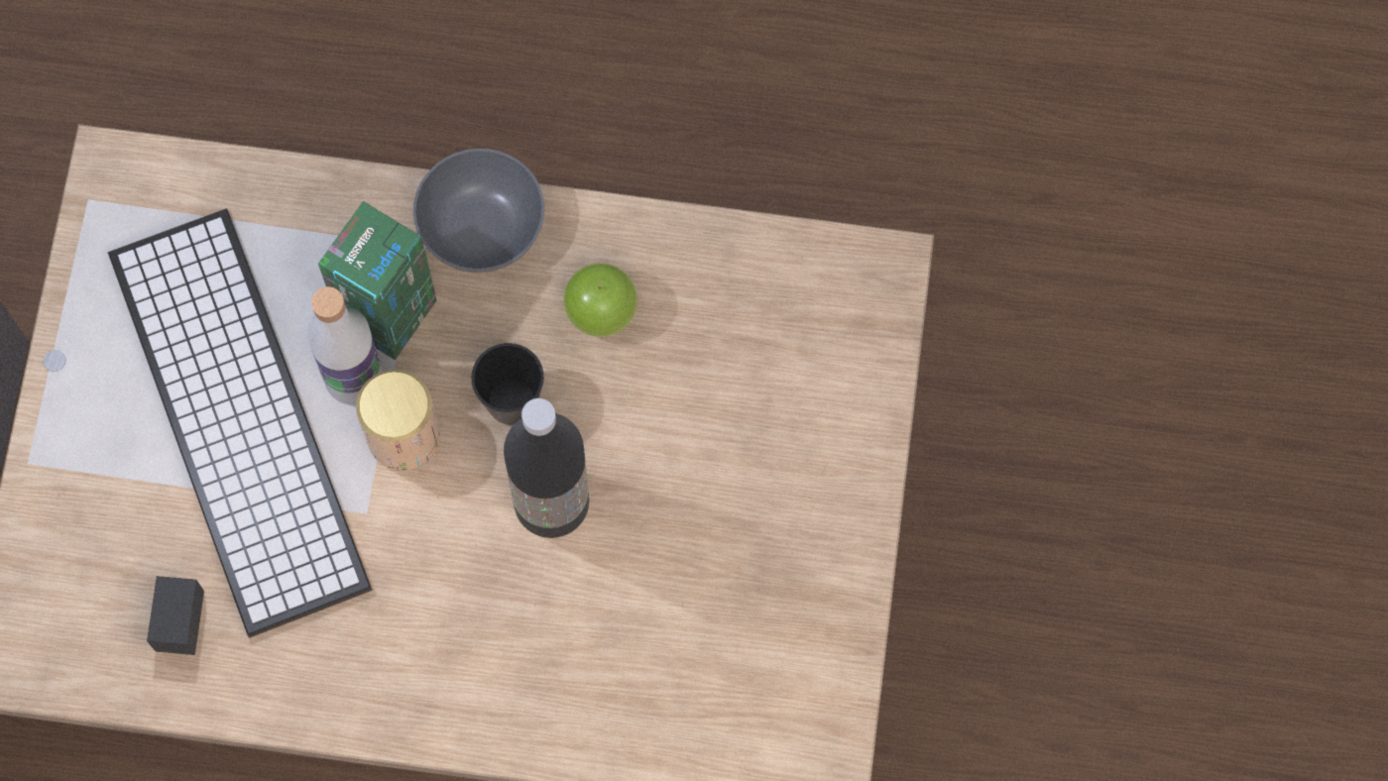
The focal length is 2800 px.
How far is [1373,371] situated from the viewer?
3.759 meters

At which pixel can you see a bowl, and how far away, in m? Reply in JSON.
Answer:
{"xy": [479, 210], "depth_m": 2.898}

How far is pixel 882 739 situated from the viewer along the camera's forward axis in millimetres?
3603

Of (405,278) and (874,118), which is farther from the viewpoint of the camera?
(874,118)

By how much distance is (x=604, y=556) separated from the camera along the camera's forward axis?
279.3 cm

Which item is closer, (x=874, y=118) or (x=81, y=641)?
(x=81, y=641)

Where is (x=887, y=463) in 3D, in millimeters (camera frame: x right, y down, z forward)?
(196, 74, 2825)

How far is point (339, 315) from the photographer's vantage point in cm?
263.2

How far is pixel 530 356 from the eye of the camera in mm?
2775

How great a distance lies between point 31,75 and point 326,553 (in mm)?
1365

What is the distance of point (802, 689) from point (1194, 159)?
1382 millimetres

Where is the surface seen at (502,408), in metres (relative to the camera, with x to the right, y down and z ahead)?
(-0.194, 0.019, 2.834)

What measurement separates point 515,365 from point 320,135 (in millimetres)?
1134

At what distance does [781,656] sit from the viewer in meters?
2.764

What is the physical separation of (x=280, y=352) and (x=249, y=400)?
6.0 cm

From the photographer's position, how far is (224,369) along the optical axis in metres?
2.830

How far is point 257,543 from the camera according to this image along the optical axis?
9.117 ft

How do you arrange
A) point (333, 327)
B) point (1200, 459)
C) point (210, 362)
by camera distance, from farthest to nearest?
1. point (1200, 459)
2. point (210, 362)
3. point (333, 327)

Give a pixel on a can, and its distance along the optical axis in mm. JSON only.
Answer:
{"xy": [398, 419], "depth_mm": 2718}
